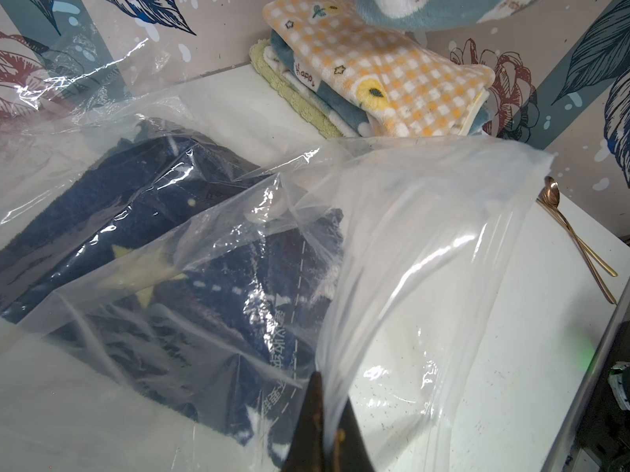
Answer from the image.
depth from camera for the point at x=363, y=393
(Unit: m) About 0.270 metres.
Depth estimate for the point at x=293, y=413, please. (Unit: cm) About 23.5 centimetres.
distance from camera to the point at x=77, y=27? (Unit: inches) About 14.7 inches.
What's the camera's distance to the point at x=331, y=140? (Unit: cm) About 42.5 centimetres.
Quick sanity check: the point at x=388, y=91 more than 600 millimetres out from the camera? No.
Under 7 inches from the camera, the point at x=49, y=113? No.
